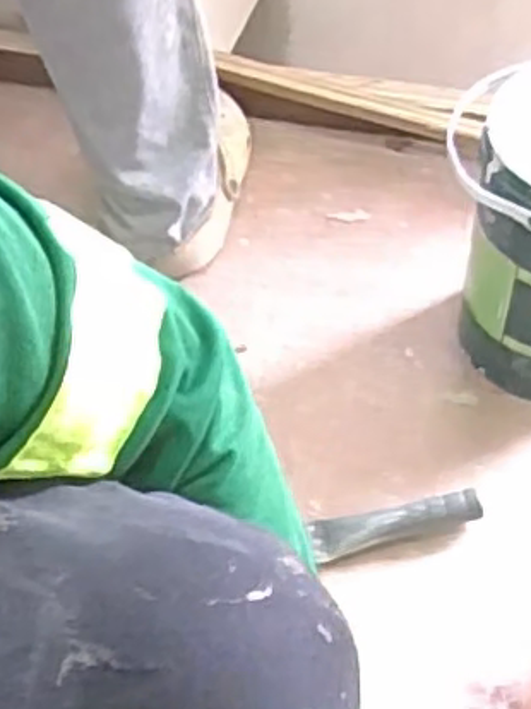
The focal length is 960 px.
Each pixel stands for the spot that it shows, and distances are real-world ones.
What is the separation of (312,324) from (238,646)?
0.601m

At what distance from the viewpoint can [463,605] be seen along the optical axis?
2.228ft

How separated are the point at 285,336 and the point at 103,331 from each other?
0.511 m

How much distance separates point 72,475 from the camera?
1.148ft

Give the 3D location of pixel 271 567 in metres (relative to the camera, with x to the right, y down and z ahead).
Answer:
(0.002, 0.069, 0.305)

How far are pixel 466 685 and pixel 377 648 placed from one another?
0.067m

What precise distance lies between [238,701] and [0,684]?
0.218ft

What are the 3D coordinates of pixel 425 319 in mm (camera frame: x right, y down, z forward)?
(142, -29, 851)

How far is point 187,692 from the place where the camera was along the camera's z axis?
262 millimetres

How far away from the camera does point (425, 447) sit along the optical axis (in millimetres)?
765

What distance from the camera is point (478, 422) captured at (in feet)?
2.553

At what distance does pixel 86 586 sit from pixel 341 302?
618mm

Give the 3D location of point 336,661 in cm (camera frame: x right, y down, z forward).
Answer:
(2.3, 10.0, 30.4)

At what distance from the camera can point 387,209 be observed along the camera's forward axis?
3.088ft

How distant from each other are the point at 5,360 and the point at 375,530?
0.448 m

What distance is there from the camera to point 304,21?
53.20 inches

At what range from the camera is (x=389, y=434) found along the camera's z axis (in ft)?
2.546

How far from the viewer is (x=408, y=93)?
0.972 m
